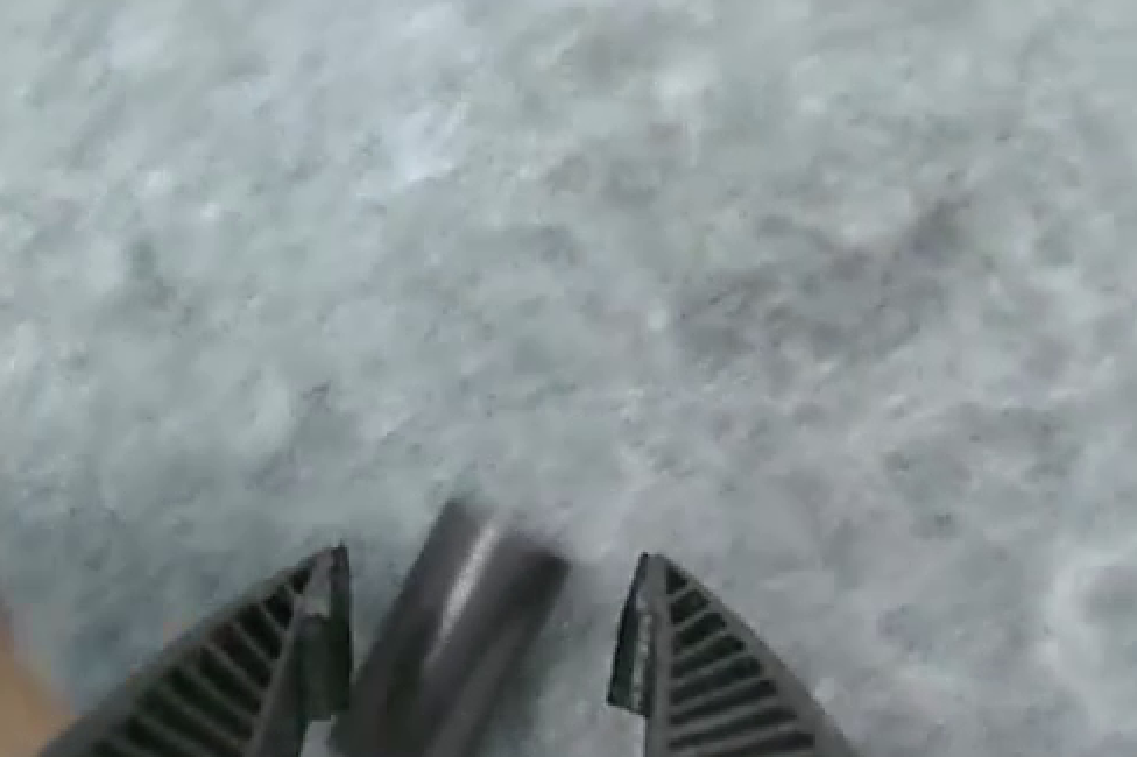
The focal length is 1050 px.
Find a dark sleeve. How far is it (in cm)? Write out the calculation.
Location: (453, 648)
Edge pixels: (384, 621), (506, 683)
Apparent size = √((506 − 384)² + (683 − 621)²) = 137 px
Real size ≈ 1.7 cm
Distance from the camera = focal length × real size ÷ apparent size = 1050 × 1.7 ÷ 137 = 13.0 cm
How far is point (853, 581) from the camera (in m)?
0.139
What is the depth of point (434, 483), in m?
0.146
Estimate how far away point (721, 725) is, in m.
0.098
